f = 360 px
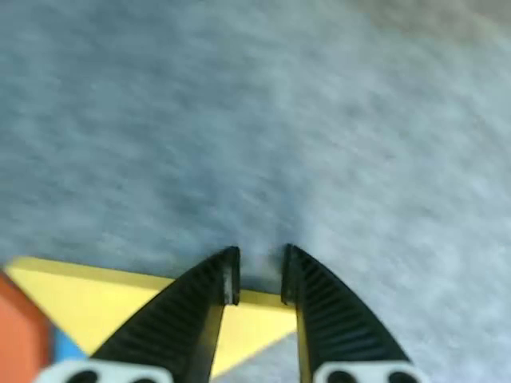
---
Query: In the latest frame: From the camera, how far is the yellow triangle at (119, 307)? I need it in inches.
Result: 4.5
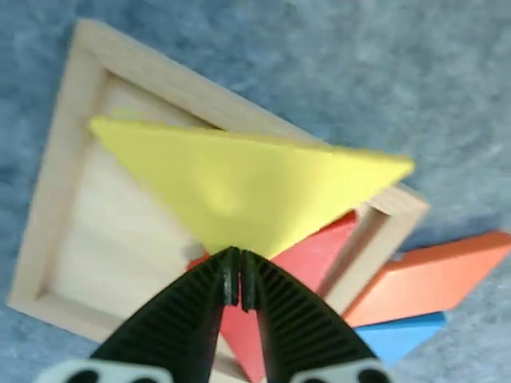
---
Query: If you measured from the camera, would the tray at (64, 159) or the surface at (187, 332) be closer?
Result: surface at (187, 332)
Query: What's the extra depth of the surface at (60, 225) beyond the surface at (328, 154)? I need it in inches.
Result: 1.0
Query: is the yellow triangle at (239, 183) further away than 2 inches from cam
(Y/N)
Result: Y.
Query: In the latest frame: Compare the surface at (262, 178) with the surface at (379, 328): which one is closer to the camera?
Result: surface at (262, 178)
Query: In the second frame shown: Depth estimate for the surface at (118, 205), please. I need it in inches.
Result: 5.2
